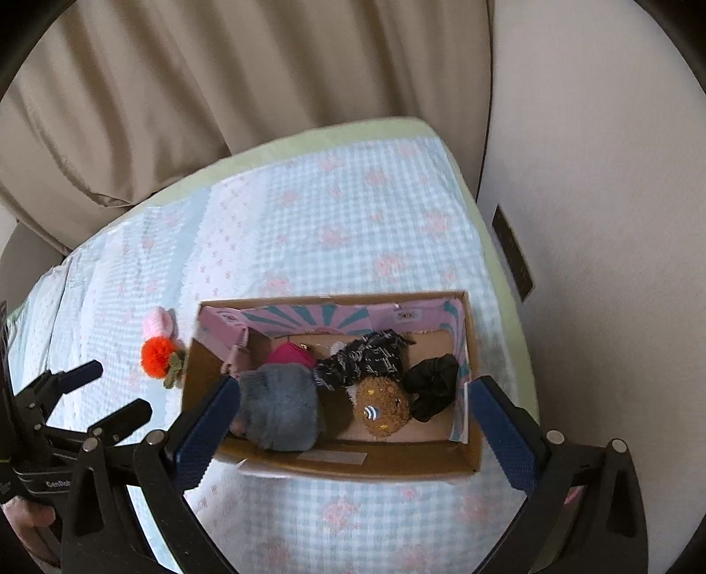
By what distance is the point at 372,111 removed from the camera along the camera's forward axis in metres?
0.605

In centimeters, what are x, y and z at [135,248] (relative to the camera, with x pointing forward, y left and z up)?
(57.4, 61.2, 14.8)

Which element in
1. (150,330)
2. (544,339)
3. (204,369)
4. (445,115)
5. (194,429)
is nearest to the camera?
(194,429)

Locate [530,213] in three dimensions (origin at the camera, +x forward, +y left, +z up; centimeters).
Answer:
(45.9, -36.8, 18.3)

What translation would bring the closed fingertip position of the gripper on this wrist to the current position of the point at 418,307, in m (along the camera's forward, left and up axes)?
(0.136, -0.063, 0.031)

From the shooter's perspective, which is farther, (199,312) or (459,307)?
(199,312)

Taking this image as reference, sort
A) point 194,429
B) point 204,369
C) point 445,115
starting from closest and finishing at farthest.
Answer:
point 194,429 < point 204,369 < point 445,115

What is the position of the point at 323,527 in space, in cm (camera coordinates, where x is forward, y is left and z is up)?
(24.6, 3.6, -27.5)

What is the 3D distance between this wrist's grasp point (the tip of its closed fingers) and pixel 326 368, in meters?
0.135

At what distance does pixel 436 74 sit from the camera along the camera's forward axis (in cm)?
44.3

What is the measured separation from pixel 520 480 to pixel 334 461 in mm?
198

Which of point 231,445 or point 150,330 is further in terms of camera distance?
point 150,330

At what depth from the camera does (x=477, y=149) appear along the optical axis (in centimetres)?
59.0

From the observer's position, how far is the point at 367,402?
27.1 centimetres

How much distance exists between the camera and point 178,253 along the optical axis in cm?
51.0

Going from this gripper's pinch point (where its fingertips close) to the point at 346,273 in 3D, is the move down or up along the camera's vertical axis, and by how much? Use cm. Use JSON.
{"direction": "up", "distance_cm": 7.7}

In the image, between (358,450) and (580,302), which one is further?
(580,302)

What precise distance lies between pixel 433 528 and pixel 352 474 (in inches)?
6.04

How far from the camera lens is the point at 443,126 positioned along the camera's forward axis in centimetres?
56.5

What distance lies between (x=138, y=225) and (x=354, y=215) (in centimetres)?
69.5

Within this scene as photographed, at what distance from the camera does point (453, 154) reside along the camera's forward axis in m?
0.628

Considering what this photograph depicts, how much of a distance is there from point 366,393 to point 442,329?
117mm

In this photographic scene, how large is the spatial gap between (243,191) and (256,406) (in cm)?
49.1

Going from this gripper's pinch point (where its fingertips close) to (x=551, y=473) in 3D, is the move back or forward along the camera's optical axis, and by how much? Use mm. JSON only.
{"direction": "back", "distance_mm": 79}

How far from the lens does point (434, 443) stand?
0.268 metres

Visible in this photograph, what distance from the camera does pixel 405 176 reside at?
18.06 inches

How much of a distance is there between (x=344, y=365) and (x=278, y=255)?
9.77 inches
